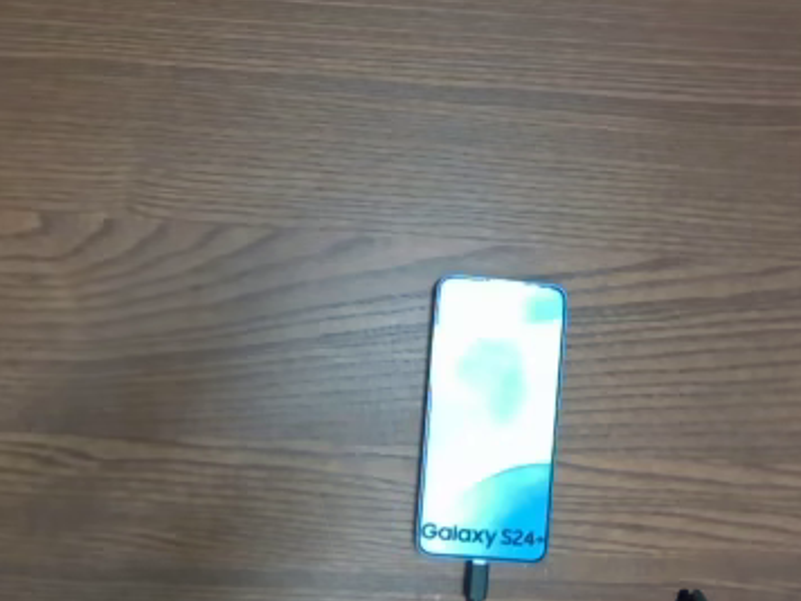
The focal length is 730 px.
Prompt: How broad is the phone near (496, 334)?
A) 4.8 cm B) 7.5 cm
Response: B

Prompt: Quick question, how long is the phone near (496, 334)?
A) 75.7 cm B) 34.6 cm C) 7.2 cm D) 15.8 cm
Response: D

